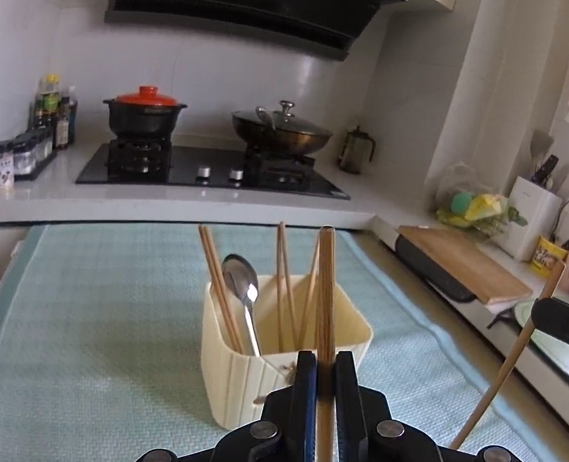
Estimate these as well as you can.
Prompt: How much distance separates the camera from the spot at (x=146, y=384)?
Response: The depth of the spot at (x=146, y=384) is 36.6cm.

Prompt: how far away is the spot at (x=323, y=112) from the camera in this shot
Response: Along the camera's viewing axis, the spot at (x=323, y=112) is 138.3cm out.

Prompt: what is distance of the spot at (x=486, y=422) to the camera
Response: The range from the camera to the spot at (x=486, y=422) is 38.8cm.

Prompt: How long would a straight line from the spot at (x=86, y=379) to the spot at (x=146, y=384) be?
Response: The real-world distance between the spot at (x=86, y=379) and the spot at (x=146, y=384) is approximately 8.0cm.

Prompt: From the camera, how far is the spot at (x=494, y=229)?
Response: From the viewpoint of this photo, the spot at (x=494, y=229) is 96.2cm away.

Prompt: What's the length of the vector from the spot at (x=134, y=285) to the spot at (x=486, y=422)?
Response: The vector from the spot at (x=134, y=285) to the spot at (x=486, y=422) has a length of 60.1cm.

